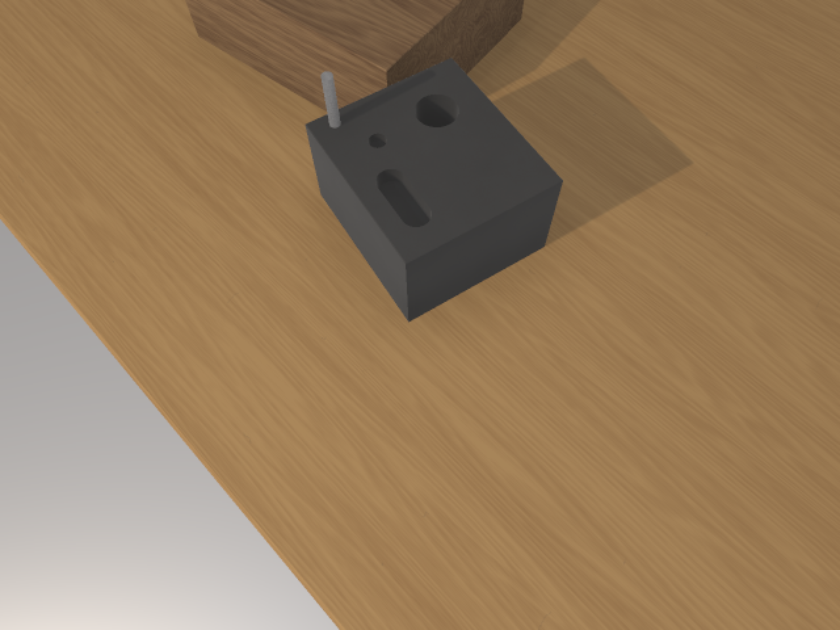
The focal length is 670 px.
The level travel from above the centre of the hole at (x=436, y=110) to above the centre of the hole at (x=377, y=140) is 3.6 cm.
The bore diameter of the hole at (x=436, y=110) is 2.3 cm.
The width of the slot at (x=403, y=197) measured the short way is 1.5 cm.
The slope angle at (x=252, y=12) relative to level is 90°.
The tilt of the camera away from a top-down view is 27°.
